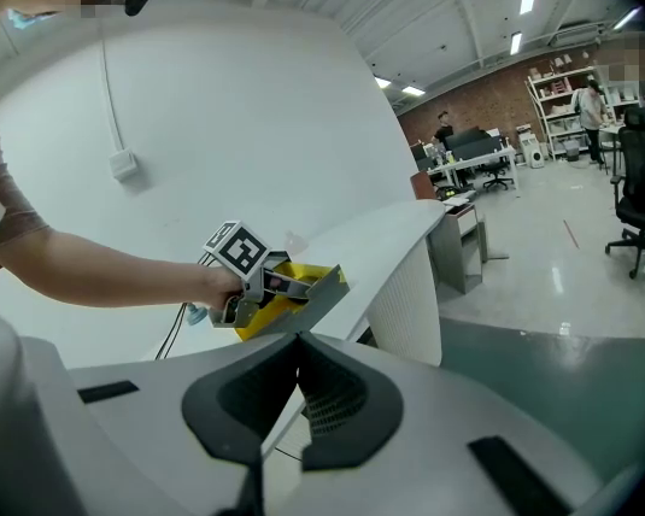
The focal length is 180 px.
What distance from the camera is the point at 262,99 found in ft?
2.185

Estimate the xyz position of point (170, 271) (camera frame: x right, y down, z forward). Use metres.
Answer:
(-0.215, 0.023, 0.210)

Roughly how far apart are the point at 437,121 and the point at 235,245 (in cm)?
566.6

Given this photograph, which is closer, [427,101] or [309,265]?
[309,265]

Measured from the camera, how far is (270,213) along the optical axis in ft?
2.375

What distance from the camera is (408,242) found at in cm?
39.1

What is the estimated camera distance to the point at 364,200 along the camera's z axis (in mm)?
1074

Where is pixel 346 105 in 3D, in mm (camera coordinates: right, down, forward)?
(186, -1032, 1007)

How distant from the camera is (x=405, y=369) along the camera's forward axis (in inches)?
2.69

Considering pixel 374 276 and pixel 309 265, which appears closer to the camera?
pixel 374 276

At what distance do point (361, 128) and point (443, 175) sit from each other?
3.134 meters

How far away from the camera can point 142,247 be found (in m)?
0.445

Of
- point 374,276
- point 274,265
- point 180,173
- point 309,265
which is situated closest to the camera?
point 374,276

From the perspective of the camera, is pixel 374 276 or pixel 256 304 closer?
pixel 256 304

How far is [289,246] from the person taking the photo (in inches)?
27.20

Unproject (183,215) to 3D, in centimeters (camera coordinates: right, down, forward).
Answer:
(-48.6, -14.6, 52.5)

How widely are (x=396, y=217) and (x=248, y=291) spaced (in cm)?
50.5

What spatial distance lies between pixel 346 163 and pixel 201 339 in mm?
1067

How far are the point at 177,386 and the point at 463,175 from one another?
4.522 metres

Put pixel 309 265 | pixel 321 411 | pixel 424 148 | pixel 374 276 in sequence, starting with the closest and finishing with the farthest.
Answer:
pixel 321 411
pixel 374 276
pixel 309 265
pixel 424 148

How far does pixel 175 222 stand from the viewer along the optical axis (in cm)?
50.9

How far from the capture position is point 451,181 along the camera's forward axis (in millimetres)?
2952

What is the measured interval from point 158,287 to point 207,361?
0.722ft
